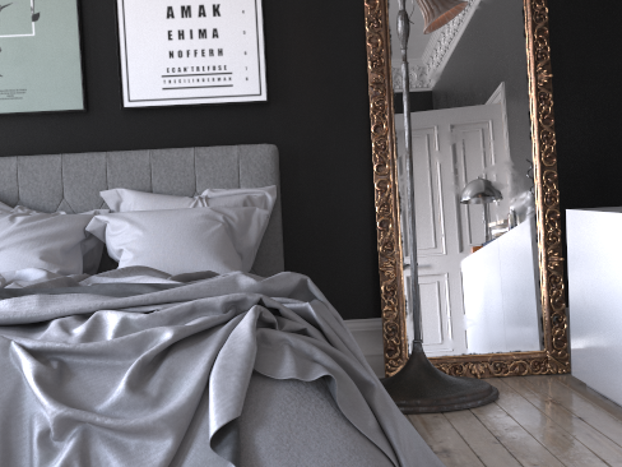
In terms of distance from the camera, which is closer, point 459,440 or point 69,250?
point 459,440

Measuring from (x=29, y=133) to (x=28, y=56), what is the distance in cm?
40

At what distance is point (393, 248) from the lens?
6.00 meters

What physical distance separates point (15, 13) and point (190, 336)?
3098 millimetres

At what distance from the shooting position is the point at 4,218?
17.9 feet

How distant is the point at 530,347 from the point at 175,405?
3.15m

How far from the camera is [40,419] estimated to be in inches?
130

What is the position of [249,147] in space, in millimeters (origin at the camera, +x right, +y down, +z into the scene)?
(-325, -451, 5954)

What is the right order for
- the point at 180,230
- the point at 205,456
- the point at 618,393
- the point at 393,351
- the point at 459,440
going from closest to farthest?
the point at 205,456 → the point at 459,440 → the point at 618,393 → the point at 180,230 → the point at 393,351

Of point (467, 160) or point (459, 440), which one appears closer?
point (459, 440)

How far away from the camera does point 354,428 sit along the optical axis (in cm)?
337

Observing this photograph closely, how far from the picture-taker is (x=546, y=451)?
4343 mm

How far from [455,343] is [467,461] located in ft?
5.81

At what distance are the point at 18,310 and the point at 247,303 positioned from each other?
0.81 meters

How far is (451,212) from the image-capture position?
6.03m

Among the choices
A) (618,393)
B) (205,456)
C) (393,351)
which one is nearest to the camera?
(205,456)

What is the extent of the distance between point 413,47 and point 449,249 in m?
1.09

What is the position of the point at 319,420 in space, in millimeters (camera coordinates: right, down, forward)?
(25, 554, 3339)

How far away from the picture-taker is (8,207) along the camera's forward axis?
18.8ft

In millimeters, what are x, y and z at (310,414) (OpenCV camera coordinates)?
(-2, 536, 3346)

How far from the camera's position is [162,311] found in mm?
3553

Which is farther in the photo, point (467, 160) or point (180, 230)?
point (467, 160)

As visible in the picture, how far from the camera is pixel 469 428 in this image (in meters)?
4.82
